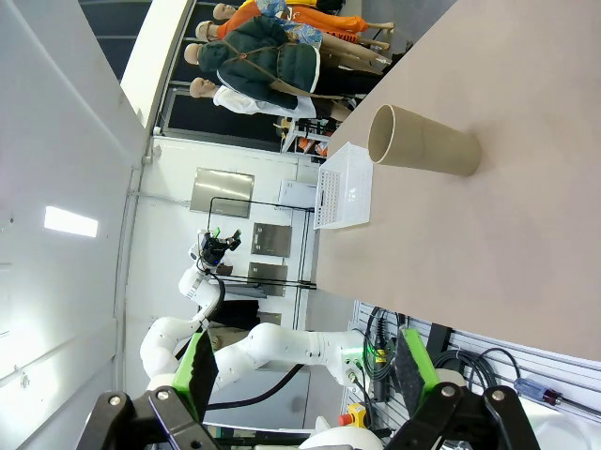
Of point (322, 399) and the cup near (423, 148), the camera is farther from point (322, 399).
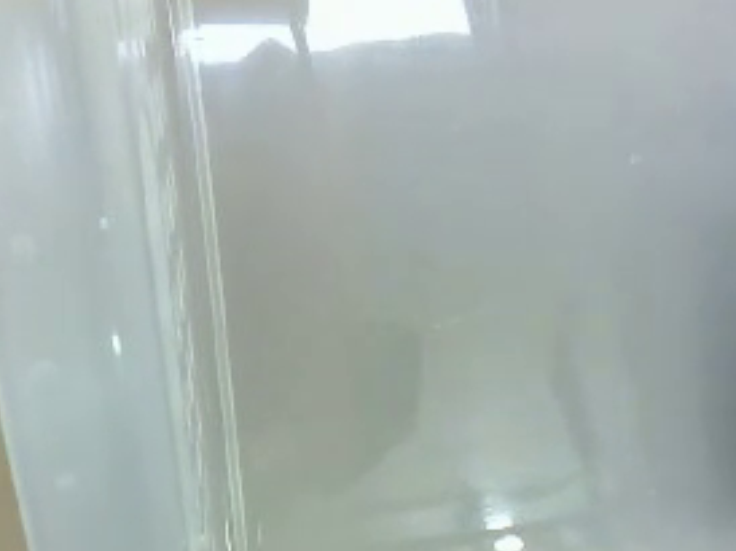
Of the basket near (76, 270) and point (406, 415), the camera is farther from point (406, 415).
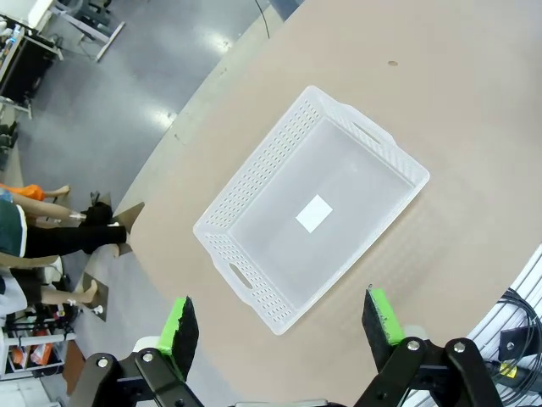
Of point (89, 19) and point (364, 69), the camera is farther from point (89, 19).
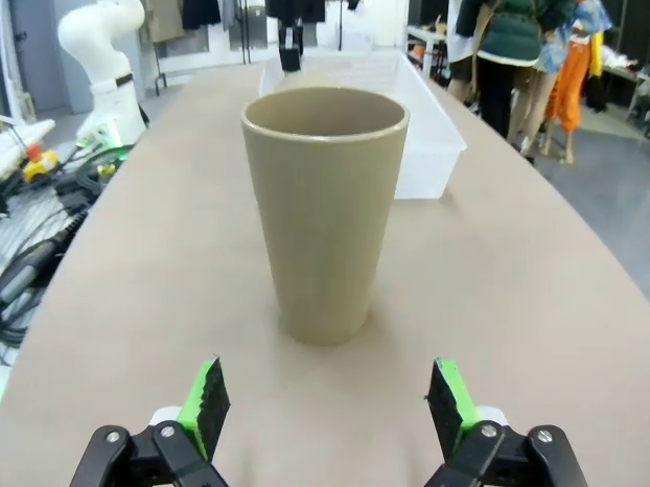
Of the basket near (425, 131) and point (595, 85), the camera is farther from point (595, 85).
